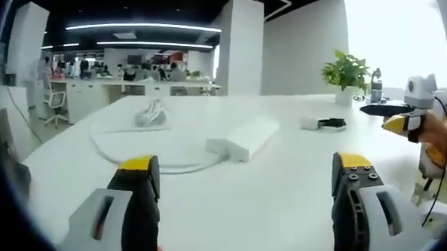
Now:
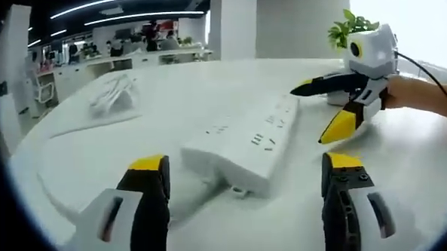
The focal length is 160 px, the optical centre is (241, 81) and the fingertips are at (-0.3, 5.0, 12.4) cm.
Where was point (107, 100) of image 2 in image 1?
[150, 116]
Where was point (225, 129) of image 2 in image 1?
[238, 138]
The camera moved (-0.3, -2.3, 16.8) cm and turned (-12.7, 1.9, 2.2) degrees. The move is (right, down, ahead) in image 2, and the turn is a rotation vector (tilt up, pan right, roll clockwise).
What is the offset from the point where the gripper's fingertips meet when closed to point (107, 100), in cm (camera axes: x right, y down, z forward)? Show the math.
Same point in image 1: (150, 116)
Lens distortion: too large to triangulate
Depth by eye ≈ 21.5 cm
Right of the camera ≈ -24.8 cm
Down from the camera ≈ 3.4 cm
From the fingertips = (right, down, depth) - fingertips = (-24.8, 3.4, 21.5) - (-0.3, 5.0, 12.4) = (-24.5, -1.6, 9.1) cm
Between the fingers? no
